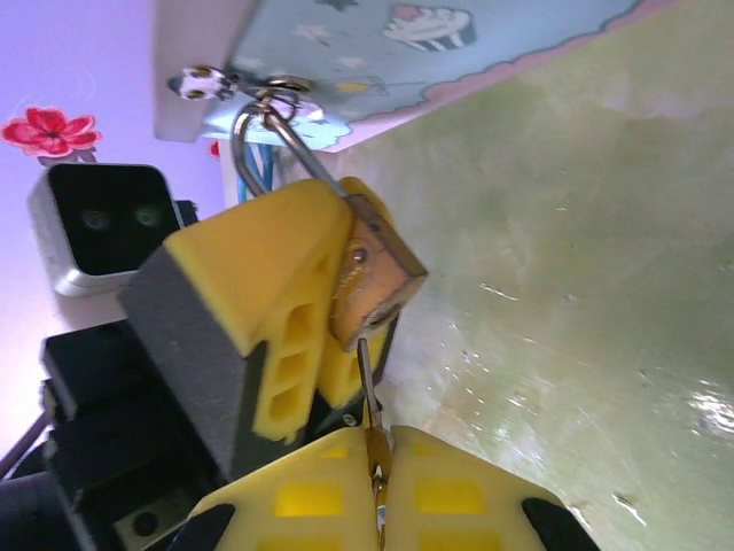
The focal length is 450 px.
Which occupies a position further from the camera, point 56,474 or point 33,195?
point 33,195

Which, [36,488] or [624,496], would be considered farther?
[36,488]

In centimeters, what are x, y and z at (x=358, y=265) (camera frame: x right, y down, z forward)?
(-0.3, -0.2, 10.2)

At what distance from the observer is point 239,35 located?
0.325ft

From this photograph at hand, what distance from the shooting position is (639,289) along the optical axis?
9.7 cm

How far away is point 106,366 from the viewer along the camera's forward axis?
0.127 metres

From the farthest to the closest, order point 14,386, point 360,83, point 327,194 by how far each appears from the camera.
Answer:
point 14,386
point 360,83
point 327,194

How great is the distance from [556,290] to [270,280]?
74 millimetres

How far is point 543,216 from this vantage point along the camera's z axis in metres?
0.119

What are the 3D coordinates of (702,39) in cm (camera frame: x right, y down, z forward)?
(6.0, -4.3, 8.0)

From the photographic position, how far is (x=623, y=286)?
0.100 meters

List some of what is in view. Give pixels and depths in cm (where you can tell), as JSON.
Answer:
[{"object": "thin key", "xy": [367, 389]}, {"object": "brass padlock", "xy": [377, 276], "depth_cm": 9.9}]

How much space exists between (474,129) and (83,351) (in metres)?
0.134

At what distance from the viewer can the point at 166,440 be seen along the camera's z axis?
0.124 m

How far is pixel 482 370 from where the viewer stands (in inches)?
6.01

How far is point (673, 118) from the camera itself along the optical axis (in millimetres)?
86

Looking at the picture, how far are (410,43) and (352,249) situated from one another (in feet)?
0.174

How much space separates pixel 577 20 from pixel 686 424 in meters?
0.089
